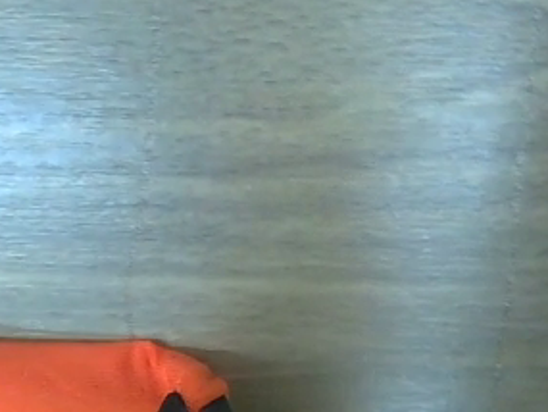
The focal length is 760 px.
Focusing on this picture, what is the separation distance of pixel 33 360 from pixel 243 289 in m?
0.046

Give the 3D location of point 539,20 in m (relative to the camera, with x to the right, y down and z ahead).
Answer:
(0.047, -0.032, 0.143)

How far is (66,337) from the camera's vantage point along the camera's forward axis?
0.152m

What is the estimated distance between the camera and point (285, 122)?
147mm

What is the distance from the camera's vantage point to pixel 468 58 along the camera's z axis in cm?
14.4

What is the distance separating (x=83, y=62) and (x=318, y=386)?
78 mm

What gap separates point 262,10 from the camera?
0.479 feet

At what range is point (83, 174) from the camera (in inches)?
5.90

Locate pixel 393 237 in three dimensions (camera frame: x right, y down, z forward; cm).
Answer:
(2.3, 0.6, 14.7)

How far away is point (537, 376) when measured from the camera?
0.148 metres

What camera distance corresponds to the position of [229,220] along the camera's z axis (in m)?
0.149

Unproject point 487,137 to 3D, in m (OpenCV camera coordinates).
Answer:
(0.039, -0.012, 0.145)

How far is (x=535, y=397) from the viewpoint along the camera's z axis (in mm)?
149

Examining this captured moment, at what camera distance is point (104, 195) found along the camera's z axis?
150 millimetres

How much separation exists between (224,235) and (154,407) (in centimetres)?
3.8

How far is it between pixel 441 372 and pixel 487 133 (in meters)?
0.046

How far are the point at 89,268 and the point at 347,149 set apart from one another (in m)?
0.056
